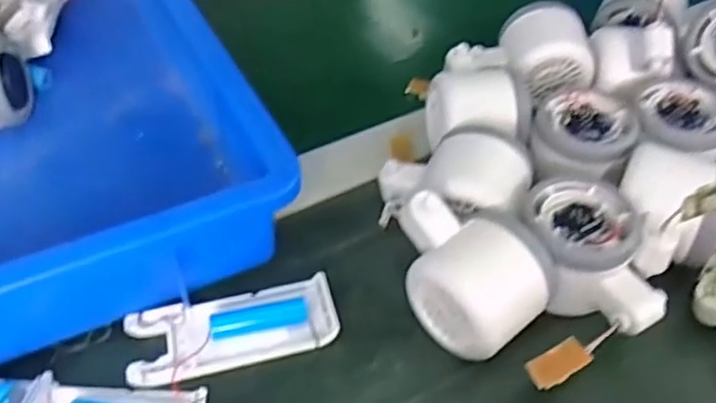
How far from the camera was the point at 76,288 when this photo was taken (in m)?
0.357

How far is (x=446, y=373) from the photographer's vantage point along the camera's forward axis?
0.338 m

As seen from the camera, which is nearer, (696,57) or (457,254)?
(457,254)

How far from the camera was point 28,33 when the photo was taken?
1.603ft

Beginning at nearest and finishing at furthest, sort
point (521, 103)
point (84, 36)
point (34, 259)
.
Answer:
point (34, 259) < point (521, 103) < point (84, 36)

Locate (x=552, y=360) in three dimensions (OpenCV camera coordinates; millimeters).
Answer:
(93, 76, 322)

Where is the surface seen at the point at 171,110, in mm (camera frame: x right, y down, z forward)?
(-130, -64, 470)

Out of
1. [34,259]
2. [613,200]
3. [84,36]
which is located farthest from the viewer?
[84,36]

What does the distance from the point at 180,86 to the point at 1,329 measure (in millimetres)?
212

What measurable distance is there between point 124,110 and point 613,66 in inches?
13.01

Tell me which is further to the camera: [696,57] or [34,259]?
[696,57]

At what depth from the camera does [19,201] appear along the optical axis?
405mm

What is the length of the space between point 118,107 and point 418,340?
270 mm

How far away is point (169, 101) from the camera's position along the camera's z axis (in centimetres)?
47.7

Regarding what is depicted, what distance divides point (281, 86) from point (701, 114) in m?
0.307

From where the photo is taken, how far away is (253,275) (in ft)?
1.239

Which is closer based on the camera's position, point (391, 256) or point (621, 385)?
point (621, 385)

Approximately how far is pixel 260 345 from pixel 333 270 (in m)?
0.061

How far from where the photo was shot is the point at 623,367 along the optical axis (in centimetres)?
33.8

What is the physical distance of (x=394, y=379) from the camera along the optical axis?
0.339 meters

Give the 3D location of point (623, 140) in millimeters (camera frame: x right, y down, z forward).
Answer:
(153, -35, 387)

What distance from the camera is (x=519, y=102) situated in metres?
0.404
